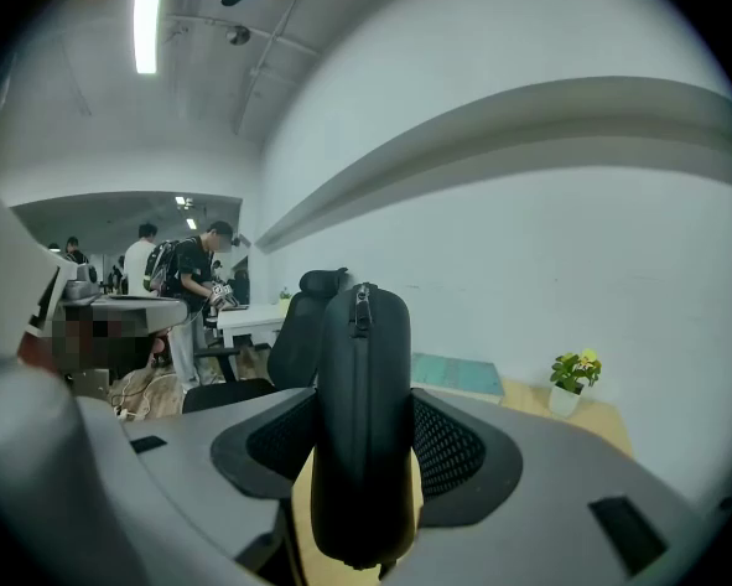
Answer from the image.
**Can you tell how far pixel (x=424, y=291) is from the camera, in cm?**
66.2 cm from the camera.

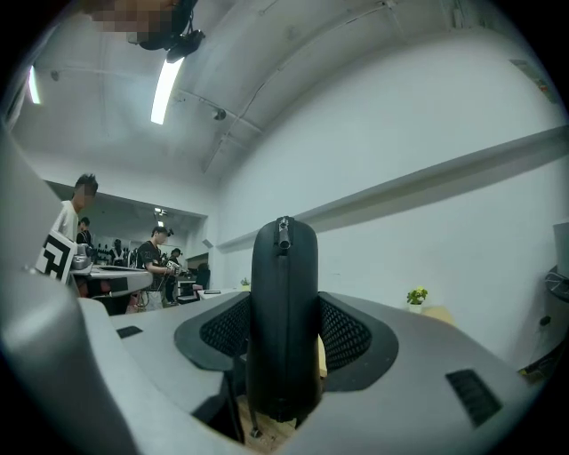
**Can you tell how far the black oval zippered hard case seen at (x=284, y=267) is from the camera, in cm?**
9.4 cm from the camera.

